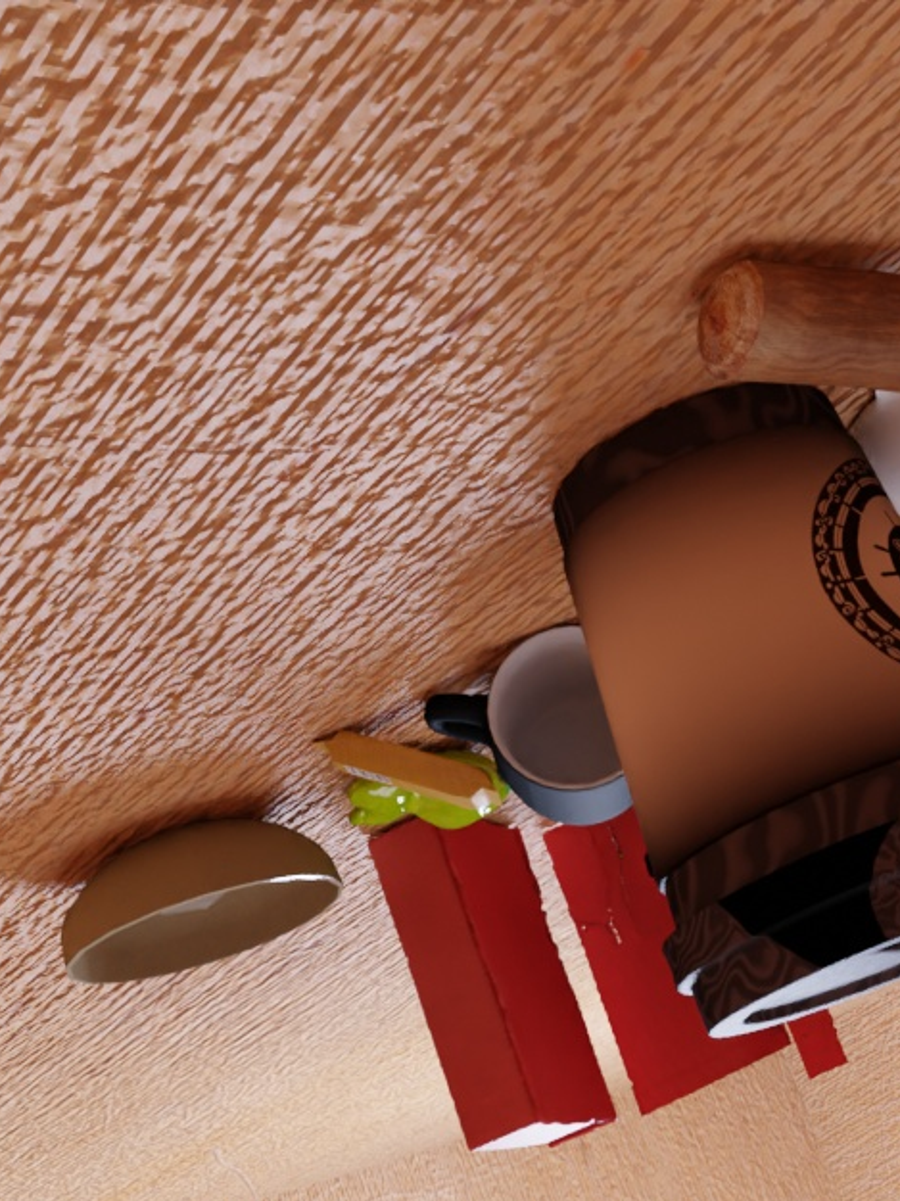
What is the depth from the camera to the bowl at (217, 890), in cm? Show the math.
Opposite edges: (61, 940), (330, 856)
Real size parallel to the image plane ≈ 15.5 cm
Size in pixels = √((330 - 61)² + (940 - 856)²) = 282 px
Focal length ≈ 1760 px
Distance from the camera = focal length · real size / size in pixels = 1760 · 15.5 / 282 = 96.7 cm
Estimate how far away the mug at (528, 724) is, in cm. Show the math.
Opposite edges: (541, 631), (599, 824)
Real size parallel to the image plane ≈ 10.3 cm
Size in pixels = √((599 - 541)² + (824 - 631)²) = 202 px
Distance from the camera = focal length · real size / size in pixels = 1760 · 10.3 / 202 = 89.7 cm
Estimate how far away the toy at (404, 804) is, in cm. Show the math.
Opposite edges: (348, 811), (510, 790)
Real size parallel to the image plane ≈ 9.2 cm
Size in pixels = √((510 - 348)² + (811 - 790)²) = 163 px
Distance from the camera = focal length · real size / size in pixels = 1760 · 9.2 / 163 = 99.3 cm
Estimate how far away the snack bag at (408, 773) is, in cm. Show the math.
Opposite edges: (317, 741), (498, 795)
Real size parallel to the image plane ≈ 9.6 cm
Size in pixels = √((498 - 317)² + (795 - 741)²) = 189 px
Distance from the camera = focal length · real size / size in pixels = 1760 · 9.6 / 189 = 89.4 cm
